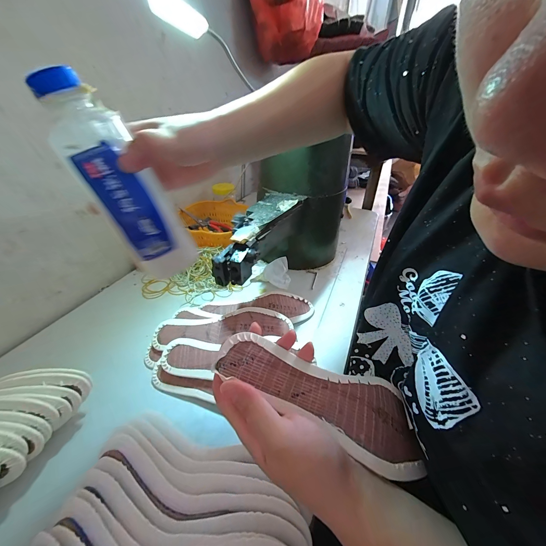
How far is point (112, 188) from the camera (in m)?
0.193
